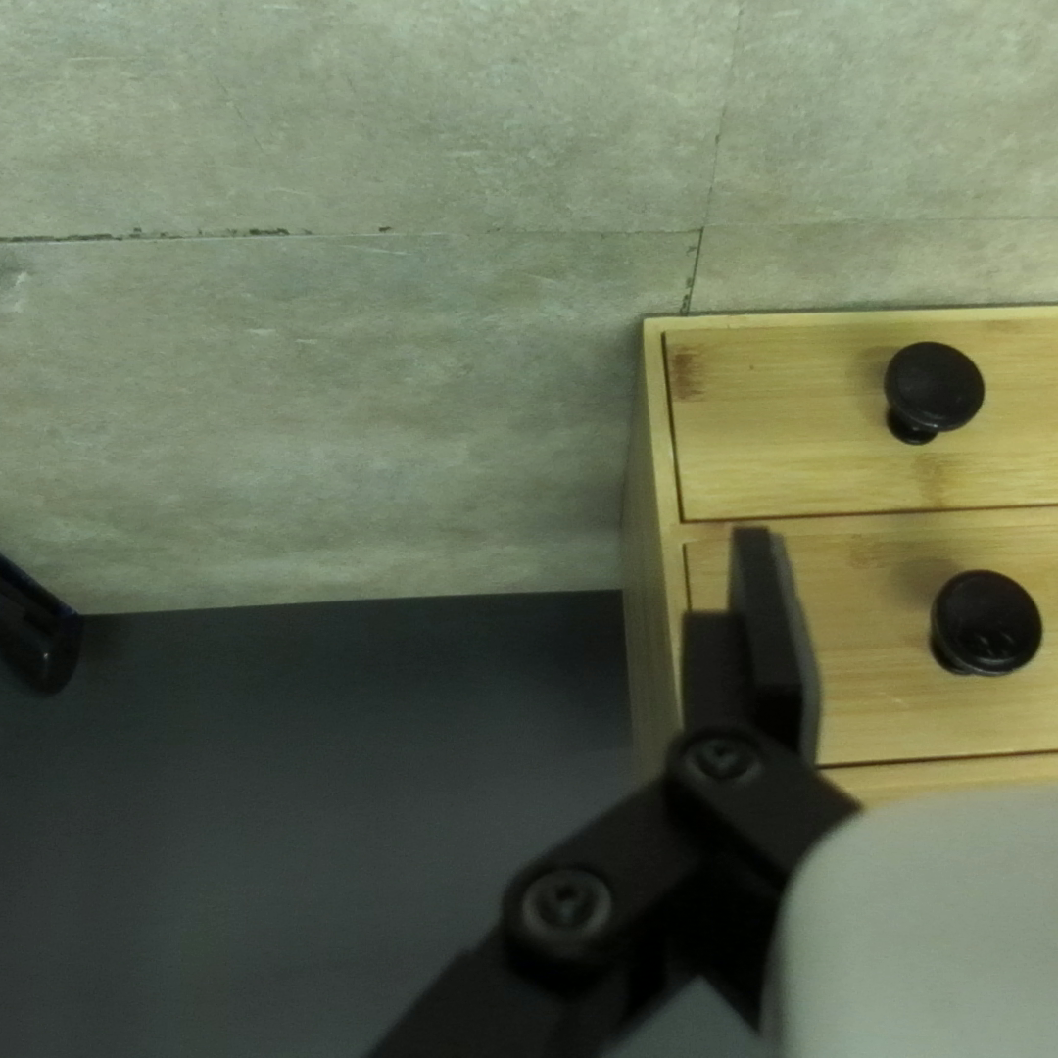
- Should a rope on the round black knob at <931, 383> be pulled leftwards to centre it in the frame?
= yes
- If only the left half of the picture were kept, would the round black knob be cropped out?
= yes
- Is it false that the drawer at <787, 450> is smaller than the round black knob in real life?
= yes
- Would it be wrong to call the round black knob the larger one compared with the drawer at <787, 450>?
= yes
